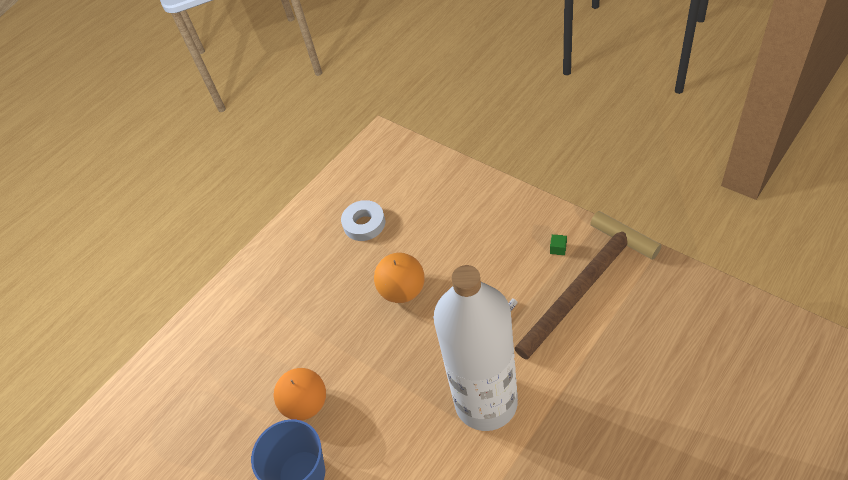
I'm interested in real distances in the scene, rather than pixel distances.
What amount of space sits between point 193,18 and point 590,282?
252.5cm

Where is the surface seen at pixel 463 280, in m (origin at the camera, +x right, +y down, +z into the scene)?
(0.041, 0.043, 0.771)

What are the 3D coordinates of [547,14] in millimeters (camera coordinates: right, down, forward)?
(466, -851, 2773)

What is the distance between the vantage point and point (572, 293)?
3.526 feet

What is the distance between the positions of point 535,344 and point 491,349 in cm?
23.6

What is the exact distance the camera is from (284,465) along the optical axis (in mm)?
1000

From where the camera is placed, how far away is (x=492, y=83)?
2587 millimetres

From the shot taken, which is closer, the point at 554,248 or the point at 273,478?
the point at 273,478

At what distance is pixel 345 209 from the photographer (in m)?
1.239

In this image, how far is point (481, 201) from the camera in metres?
1.234

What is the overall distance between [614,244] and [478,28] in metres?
1.850

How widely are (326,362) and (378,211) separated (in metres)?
0.275

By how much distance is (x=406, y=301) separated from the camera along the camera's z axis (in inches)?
43.65

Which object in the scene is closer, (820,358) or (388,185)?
(820,358)

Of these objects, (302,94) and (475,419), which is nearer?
(475,419)

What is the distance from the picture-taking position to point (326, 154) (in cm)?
248.9

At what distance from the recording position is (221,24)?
3019mm

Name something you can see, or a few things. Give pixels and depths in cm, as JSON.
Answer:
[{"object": "block", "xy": [558, 244], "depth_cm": 113.2}]
